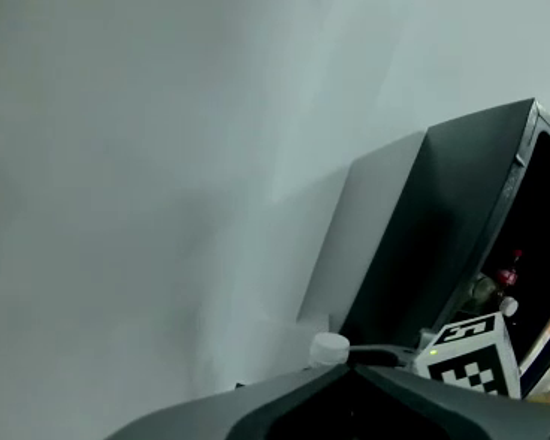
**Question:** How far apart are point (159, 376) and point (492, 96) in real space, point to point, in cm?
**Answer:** about 143.6 centimeters

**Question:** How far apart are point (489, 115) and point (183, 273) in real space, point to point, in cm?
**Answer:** about 76.6 centimeters

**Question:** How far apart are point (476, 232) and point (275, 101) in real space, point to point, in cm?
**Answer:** about 47.8 centimeters

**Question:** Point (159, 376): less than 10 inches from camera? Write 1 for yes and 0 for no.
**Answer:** 0

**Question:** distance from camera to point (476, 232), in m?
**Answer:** about 0.249 meters

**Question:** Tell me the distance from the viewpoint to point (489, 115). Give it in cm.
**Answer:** about 28.0 centimeters

